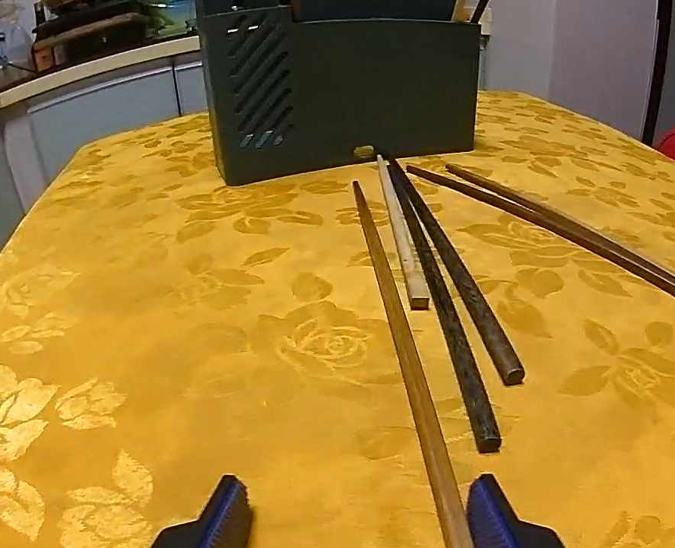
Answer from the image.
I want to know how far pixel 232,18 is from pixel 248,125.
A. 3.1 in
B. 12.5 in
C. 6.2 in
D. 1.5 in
A
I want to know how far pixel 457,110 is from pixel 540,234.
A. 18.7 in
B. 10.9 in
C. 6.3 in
C
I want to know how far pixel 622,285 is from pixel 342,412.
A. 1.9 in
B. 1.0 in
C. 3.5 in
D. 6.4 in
D
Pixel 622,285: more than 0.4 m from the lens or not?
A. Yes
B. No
B
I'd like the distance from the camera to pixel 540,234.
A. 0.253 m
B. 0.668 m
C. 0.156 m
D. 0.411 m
A
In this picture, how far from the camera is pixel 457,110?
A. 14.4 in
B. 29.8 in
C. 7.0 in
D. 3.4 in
A
